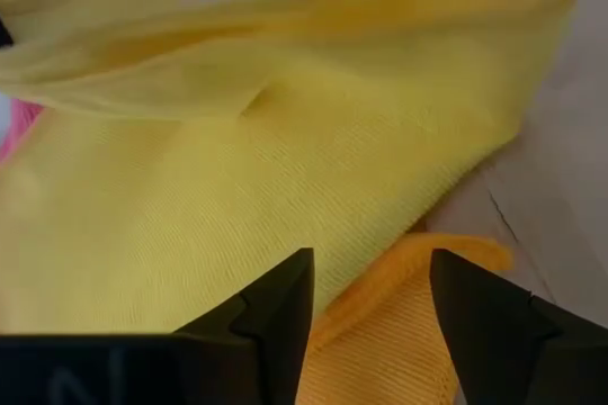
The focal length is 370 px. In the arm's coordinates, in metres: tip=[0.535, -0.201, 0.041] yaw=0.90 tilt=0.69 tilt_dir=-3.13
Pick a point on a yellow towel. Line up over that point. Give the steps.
Yellow towel: at (208, 169)
Where the gripper would land: (408, 269)
Offset right in the picture ≈ -0.102 m
Offset up in the picture ≈ 0.049 m
Picture right, in the arm's axes = (cos(yaw), sin(yaw)) = (cos(0.90), sin(0.90)) = (0.622, 0.783)
Picture up, in the arm's axes = (-sin(yaw), cos(yaw)) = (-0.783, 0.622)
Move = offset right × picture right + offset up × picture up = -0.102 × (0.622, 0.783) + 0.049 × (-0.783, 0.622) = (-0.102, -0.049) m
Goal = tip + move = (0.535, -0.201) + (-0.102, -0.049) = (0.433, -0.250) m
Length of the move = √((-0.102)² + (-0.049)²) = 0.113 m
Lined up to begin with (within 0.02 m)? 0.113 ≥ 0.02, so no
